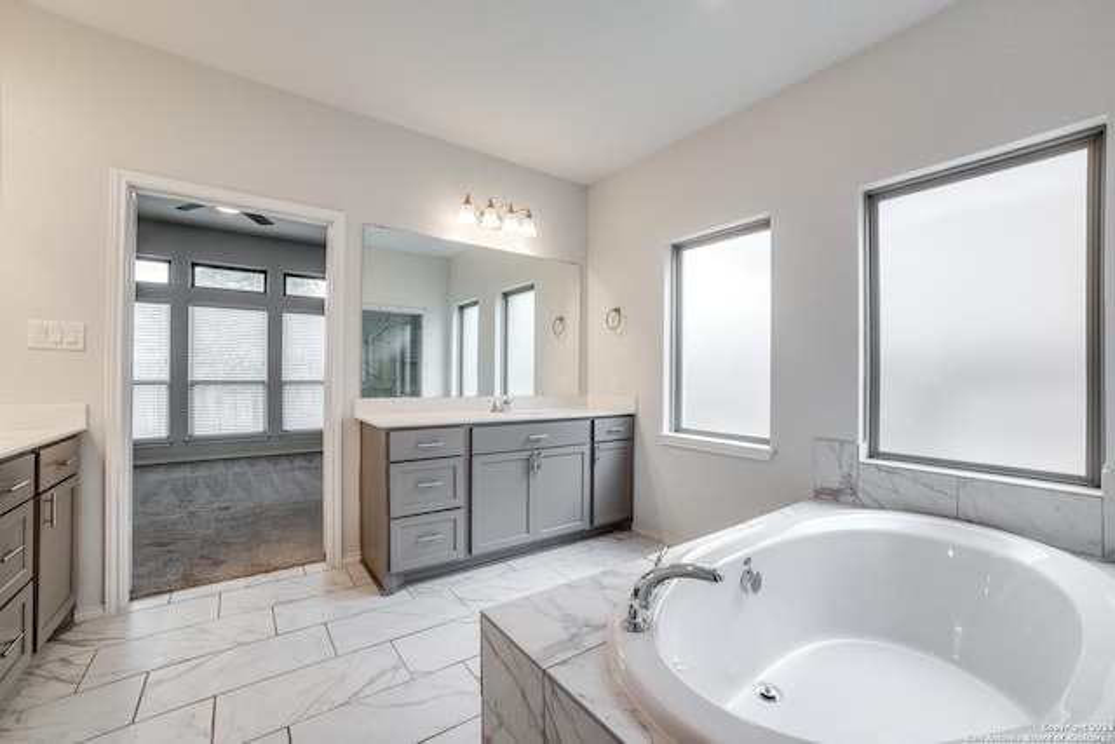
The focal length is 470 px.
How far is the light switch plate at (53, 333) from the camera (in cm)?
196.4
